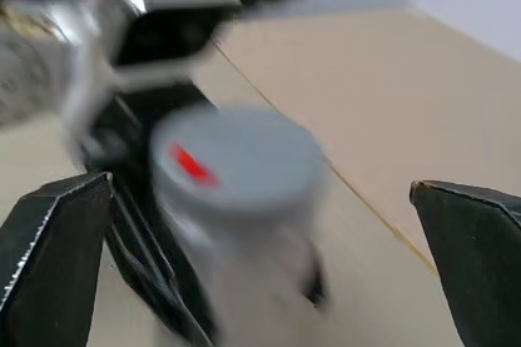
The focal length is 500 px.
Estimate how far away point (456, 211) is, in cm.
8.7
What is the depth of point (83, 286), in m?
0.08
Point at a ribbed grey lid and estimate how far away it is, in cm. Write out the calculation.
Pixel: (242, 160)
Endpoints: (153, 158), (323, 163)
Span in pixels = sqrt((323 - 153)^2 + (163 - 158)^2) = 170 px
True span ≈ 4.7 cm
Depth = focal length * true span / span in pixels = 500 * 4.7 / 170 = 13.8 cm
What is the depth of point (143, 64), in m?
0.18
